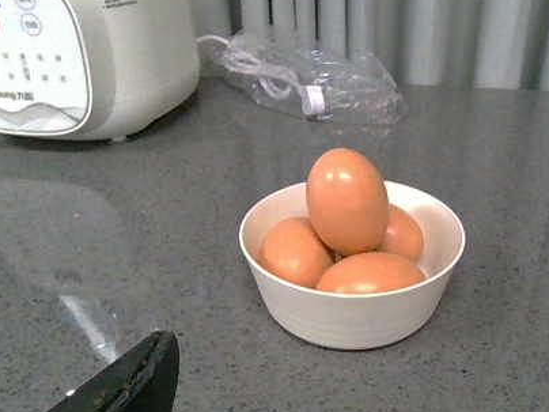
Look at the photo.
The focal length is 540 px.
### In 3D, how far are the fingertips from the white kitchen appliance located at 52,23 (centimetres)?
43.2

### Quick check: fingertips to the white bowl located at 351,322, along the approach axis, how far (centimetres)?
12.1

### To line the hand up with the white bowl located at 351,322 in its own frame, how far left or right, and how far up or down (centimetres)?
left by 0.5, down by 9.5

